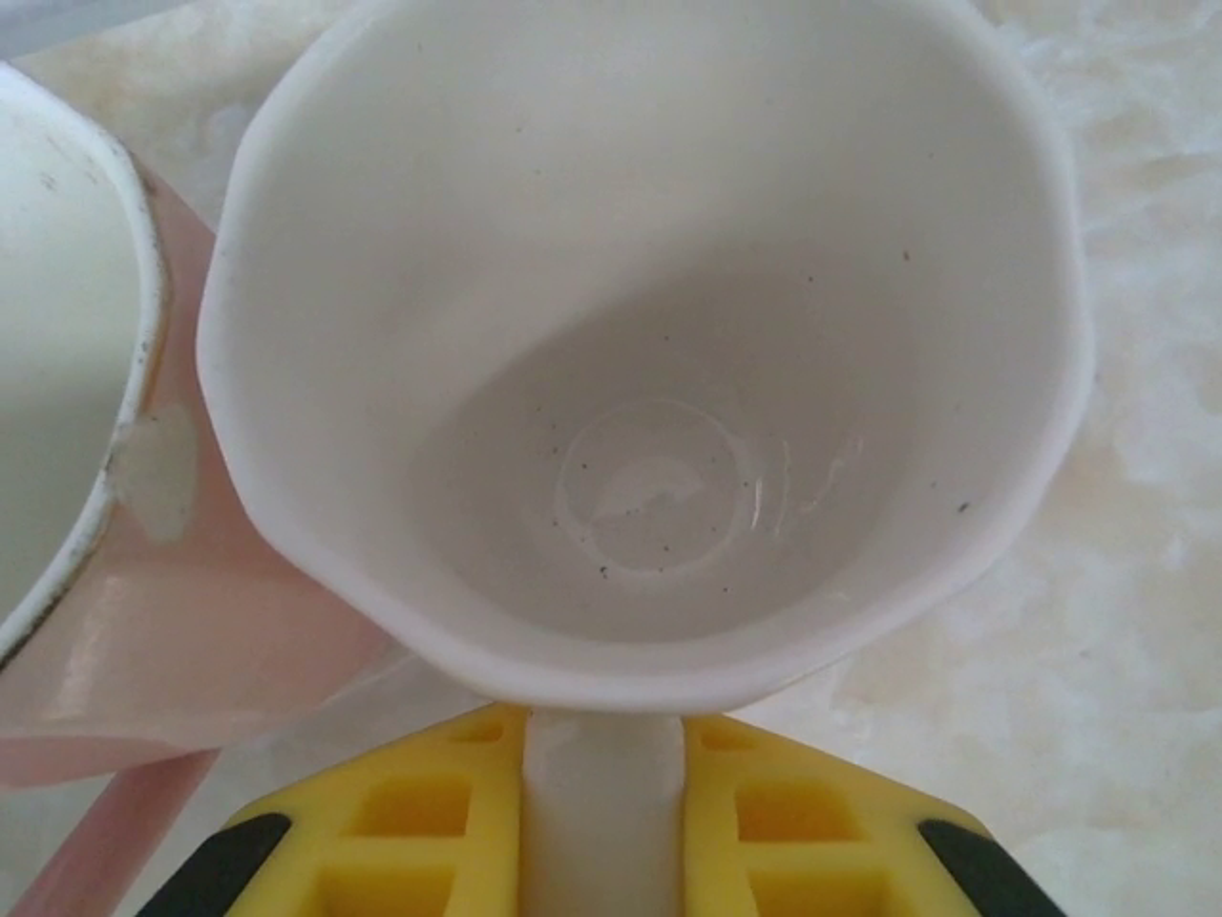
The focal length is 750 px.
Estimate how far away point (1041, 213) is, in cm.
6.8
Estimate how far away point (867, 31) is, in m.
0.08
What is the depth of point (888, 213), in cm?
9.1
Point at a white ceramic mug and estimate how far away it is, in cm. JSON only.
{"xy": [646, 333], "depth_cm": 14.5}
